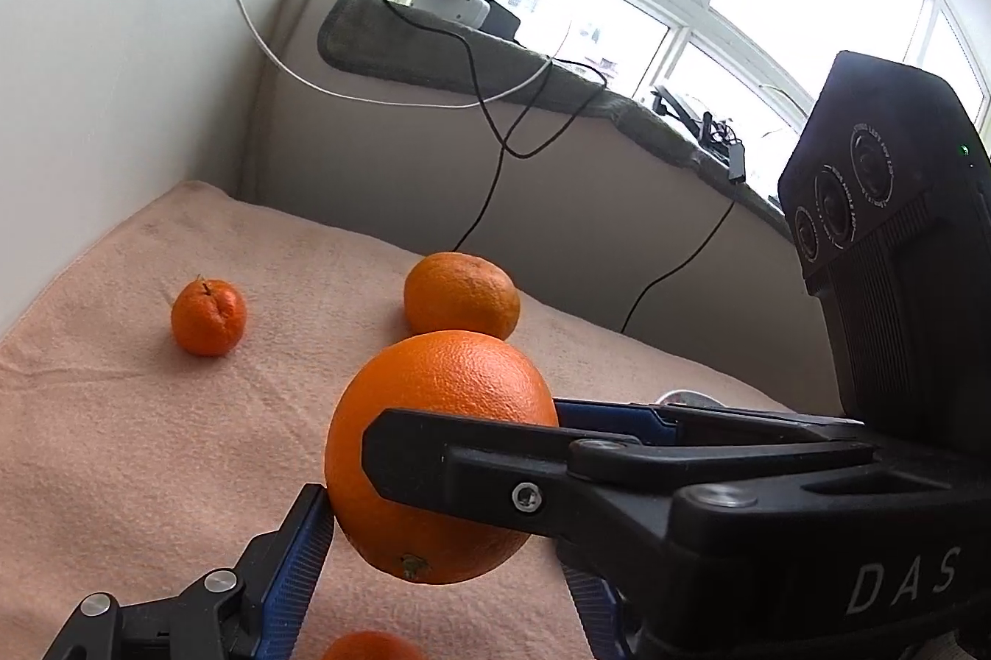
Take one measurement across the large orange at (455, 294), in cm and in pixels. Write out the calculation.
Real size ≈ 7.1 cm
Edges: (403, 291), (519, 298)
Size in the image = √((519 − 403)² + (298 − 291)²) = 116 px
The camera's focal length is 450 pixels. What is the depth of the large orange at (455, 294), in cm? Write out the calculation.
Depth = focal length × real size ÷ size in the image = 450 × 7.1 ÷ 116 = 27.5 cm
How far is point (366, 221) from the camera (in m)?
0.476
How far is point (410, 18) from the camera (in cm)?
33.5
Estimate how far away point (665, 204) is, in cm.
44.5
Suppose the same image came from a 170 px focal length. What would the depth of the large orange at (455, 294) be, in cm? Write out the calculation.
Depth = focal length × real size ÷ size in the image = 170 × 7.1 ÷ 116 = 10.4 cm
